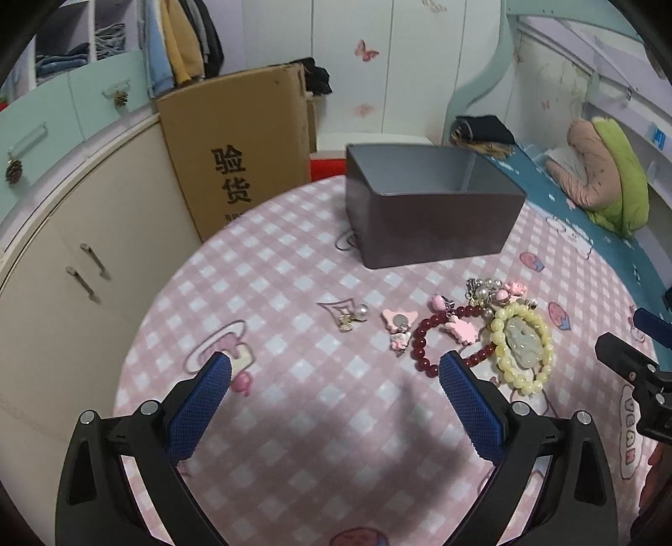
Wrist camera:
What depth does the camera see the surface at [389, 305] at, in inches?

7.2in

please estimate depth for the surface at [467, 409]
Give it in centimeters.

8.0cm

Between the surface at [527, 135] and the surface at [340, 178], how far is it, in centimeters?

180.0cm

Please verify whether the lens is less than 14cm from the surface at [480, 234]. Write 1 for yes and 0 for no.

0

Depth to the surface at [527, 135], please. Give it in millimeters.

1203mm

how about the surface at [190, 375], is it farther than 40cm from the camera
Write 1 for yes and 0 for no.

0

